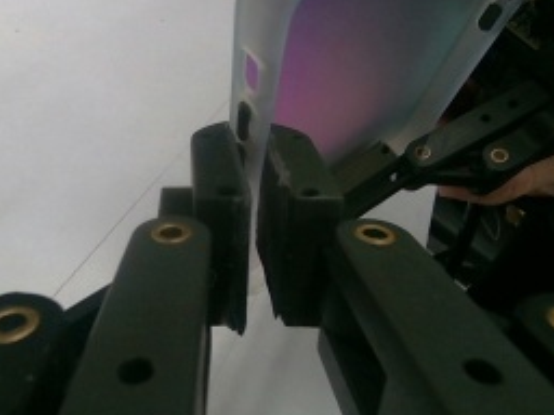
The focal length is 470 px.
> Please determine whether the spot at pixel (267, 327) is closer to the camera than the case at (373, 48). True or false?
False.
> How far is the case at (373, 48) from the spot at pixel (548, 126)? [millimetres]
About 67 mm.
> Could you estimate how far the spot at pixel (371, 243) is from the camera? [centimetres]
About 7.6 cm.
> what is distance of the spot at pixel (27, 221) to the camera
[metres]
About 0.234 m.
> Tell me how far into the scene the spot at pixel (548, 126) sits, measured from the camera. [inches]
About 6.5 in.
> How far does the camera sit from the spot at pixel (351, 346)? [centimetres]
About 7.7 cm.
